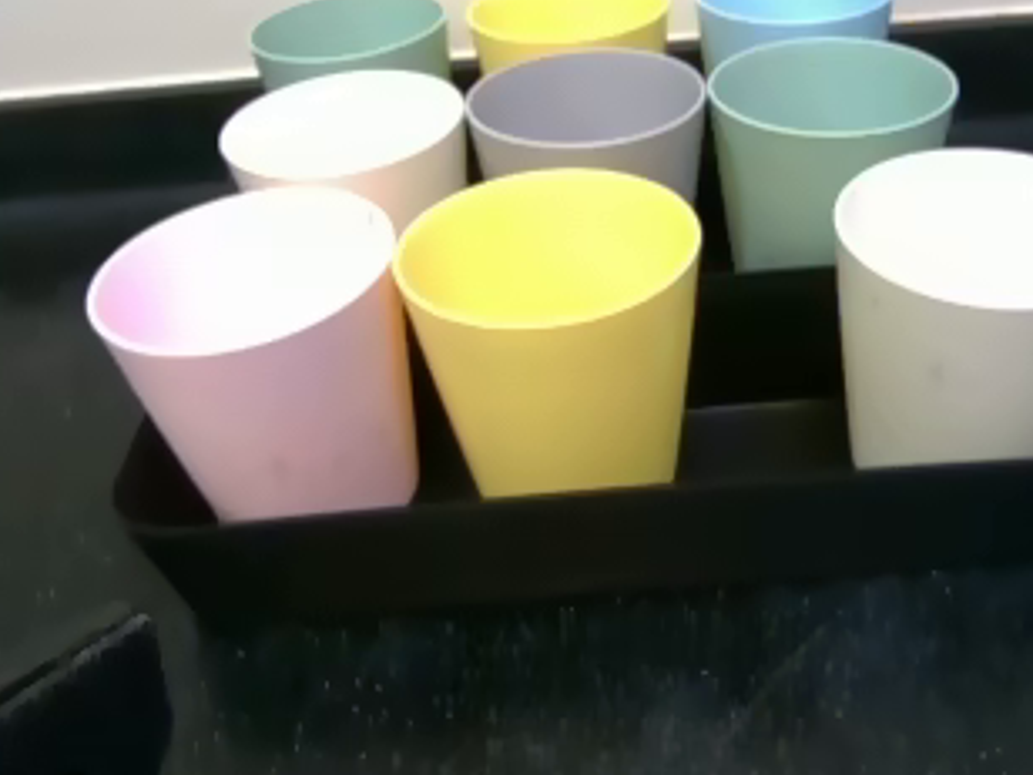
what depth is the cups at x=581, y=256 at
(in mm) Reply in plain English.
The cups at x=581, y=256 sits 301 millimeters from the camera.
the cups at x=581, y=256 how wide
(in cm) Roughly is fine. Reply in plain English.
In reality, the cups at x=581, y=256 is 6 centimeters wide.
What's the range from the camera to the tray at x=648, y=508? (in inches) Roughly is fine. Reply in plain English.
The tray at x=648, y=508 has a depth from the camera of 10 inches.
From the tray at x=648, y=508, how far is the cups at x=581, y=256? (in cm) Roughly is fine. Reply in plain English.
The real-world distance between the tray at x=648, y=508 and the cups at x=581, y=256 is approximately 8 centimeters.
